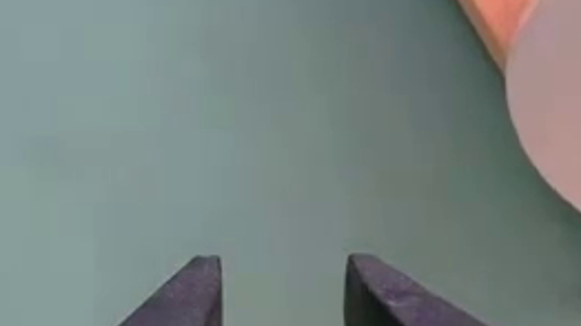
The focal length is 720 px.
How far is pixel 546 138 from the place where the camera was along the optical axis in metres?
0.203

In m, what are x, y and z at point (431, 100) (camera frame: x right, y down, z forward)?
(0.056, -0.025, 0.300)

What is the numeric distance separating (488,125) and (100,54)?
16.9cm

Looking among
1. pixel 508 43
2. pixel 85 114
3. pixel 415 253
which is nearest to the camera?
pixel 508 43

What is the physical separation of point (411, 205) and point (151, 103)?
0.118 meters

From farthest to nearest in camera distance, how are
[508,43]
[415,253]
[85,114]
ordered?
[85,114]
[415,253]
[508,43]

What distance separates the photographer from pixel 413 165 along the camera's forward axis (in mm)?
293

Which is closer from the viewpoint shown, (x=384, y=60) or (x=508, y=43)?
(x=508, y=43)

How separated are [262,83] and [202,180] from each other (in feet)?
0.161

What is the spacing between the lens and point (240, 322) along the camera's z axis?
0.918 ft

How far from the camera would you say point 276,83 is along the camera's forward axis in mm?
309

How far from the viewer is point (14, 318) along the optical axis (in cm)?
28.8

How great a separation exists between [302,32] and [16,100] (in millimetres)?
132

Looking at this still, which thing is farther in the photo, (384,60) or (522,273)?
(384,60)

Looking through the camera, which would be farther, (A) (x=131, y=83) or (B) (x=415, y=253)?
(A) (x=131, y=83)

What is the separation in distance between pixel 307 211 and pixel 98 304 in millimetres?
92

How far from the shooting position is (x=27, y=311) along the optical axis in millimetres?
288

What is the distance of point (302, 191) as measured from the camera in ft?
0.963

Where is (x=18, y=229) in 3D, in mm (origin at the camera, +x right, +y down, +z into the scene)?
(-116, 28, 299)

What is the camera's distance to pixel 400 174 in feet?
0.959

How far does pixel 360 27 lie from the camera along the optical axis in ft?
1.026

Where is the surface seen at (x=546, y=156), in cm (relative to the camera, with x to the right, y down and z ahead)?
(7.1, -0.2, 20.8)

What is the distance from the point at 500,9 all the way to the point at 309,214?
0.339ft
